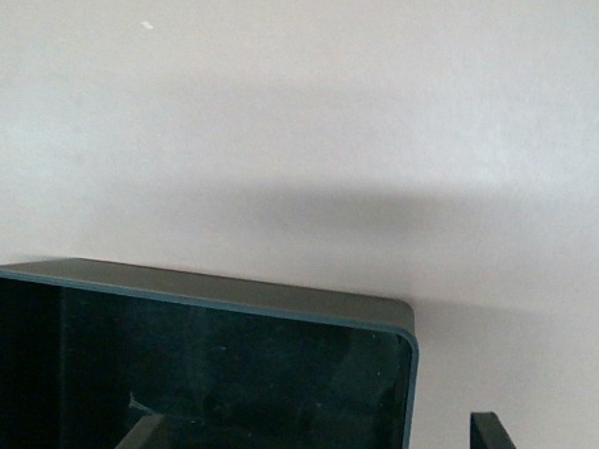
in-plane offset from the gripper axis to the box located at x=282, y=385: 5 cm left, 9 cm down
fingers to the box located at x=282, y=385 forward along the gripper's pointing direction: 24 cm
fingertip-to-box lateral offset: 5 cm left
